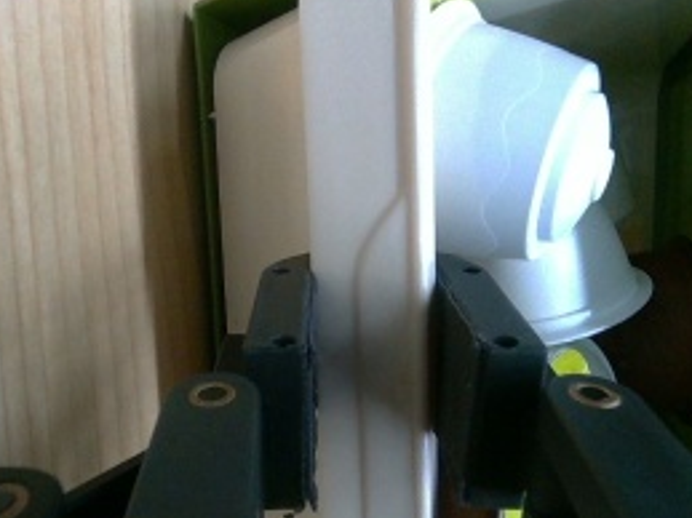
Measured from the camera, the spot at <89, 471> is 4 in away.
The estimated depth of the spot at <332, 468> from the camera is 4 in.
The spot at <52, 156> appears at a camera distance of 4 in.
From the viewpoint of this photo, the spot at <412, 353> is 3 in away.
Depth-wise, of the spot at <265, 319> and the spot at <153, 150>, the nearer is the spot at <265, 319>.
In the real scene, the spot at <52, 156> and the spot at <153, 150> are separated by 1 in, point to point.
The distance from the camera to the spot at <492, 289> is 3 in.
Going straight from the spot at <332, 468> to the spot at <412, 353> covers 1 in.
